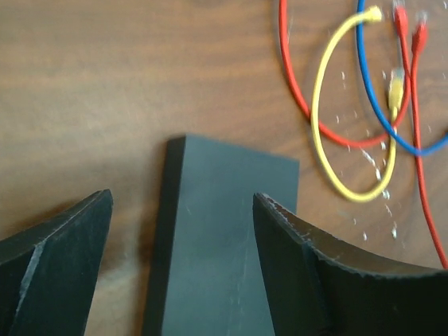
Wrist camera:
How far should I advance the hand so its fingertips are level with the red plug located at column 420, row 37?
287 millimeters

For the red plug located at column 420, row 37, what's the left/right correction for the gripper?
right 297 millimeters

